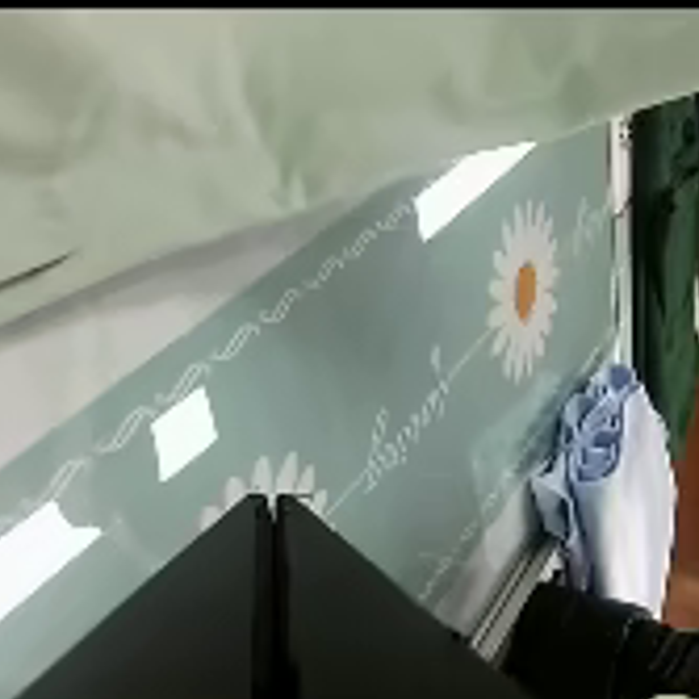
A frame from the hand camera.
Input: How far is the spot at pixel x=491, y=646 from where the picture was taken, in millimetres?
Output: Approx. 673 mm
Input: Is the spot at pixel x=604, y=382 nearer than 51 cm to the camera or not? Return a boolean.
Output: False
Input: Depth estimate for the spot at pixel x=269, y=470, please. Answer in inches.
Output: Approx. 17.7 in
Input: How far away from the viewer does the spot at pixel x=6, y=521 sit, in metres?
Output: Approx. 0.323 m
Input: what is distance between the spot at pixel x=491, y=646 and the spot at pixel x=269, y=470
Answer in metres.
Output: Approx. 0.296 m
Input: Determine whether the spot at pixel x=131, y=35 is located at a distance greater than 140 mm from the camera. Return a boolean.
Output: True
